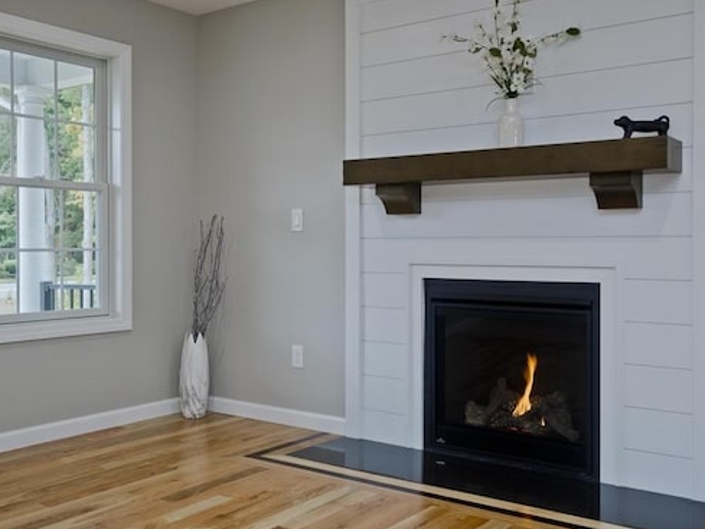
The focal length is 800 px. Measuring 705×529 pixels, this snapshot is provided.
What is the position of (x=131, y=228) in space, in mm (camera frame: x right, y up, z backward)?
(-1206, 197, -4333)

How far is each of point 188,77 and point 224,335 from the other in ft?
5.00

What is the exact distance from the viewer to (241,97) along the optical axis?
4.52m

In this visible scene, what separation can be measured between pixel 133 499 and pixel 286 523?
65 cm

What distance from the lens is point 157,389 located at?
14.8 ft

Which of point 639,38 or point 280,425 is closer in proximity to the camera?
point 639,38

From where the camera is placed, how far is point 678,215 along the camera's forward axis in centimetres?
310

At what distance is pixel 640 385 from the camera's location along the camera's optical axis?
10.5 feet

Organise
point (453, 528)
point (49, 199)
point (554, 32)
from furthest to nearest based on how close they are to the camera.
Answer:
point (49, 199), point (554, 32), point (453, 528)

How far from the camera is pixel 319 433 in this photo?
13.5ft

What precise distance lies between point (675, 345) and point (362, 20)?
2074mm

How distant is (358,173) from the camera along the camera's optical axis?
370 cm

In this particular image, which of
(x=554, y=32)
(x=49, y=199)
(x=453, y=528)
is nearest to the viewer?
(x=453, y=528)

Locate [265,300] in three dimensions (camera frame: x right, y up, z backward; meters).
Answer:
(-0.48, -0.20, -4.42)

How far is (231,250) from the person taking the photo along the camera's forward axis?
15.0ft

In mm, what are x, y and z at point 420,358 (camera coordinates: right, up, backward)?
(319, -443, -3795)

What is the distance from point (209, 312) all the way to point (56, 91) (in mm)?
1471

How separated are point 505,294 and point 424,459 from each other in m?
0.82

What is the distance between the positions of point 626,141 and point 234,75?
237 cm

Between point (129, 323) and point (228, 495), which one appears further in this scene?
point (129, 323)

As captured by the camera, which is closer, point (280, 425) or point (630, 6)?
point (630, 6)

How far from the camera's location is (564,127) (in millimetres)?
3361

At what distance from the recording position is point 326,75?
4158 mm
